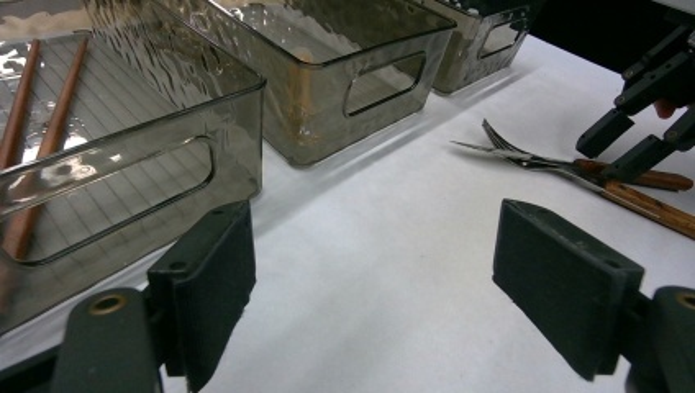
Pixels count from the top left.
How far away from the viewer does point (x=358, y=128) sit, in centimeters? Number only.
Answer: 25.7
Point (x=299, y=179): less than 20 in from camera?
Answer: yes
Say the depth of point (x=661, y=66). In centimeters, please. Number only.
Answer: 26.1
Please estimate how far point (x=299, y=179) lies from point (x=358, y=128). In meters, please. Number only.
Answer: 0.059
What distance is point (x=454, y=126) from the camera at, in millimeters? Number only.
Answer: 311
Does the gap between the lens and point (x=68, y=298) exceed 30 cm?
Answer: no
